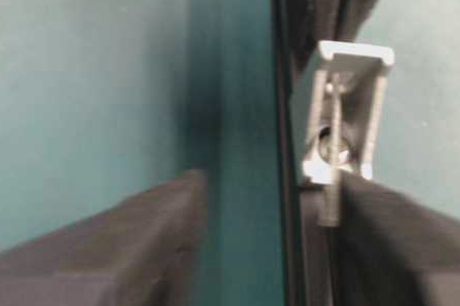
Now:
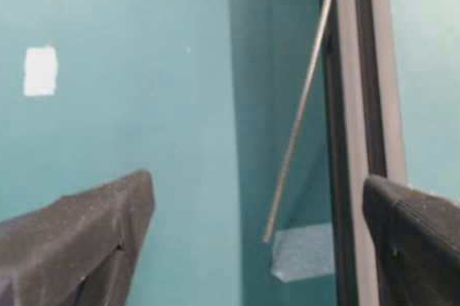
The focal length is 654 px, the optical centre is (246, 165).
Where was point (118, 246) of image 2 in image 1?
on the gripper
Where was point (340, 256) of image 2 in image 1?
moved
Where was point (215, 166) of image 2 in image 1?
out of view
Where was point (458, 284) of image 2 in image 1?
on the gripper
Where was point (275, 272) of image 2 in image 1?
out of view
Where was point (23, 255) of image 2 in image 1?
on the gripper
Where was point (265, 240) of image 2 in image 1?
out of view
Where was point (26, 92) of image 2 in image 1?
out of view
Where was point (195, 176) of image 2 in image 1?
out of view
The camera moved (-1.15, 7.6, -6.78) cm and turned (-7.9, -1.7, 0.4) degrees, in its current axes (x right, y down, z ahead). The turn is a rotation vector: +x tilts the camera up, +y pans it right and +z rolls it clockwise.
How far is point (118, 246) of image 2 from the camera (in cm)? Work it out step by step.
Same point in image 1: it moves with the camera, so can't triangulate
Depth ≈ 14.0 cm
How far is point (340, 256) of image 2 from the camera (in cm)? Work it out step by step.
Same point in image 1: it moved, so can't triangulate
Depth ≈ 20.3 cm
